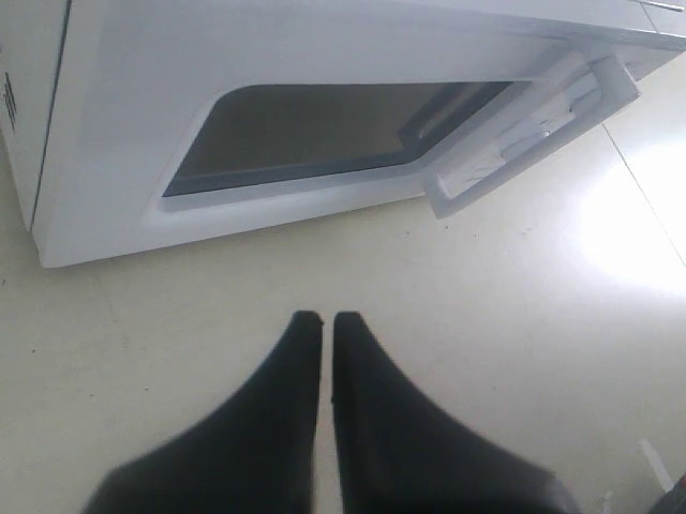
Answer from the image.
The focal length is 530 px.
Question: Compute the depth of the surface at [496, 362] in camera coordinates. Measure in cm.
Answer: About 50.7 centimetres.

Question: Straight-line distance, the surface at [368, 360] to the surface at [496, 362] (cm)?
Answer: About 44.9 centimetres.

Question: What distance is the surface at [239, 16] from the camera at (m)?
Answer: About 0.181 metres.

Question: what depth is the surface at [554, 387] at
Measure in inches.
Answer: About 20.9 inches.

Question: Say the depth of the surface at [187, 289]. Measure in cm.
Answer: About 38.6 centimetres.

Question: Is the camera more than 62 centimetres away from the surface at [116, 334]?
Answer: No.

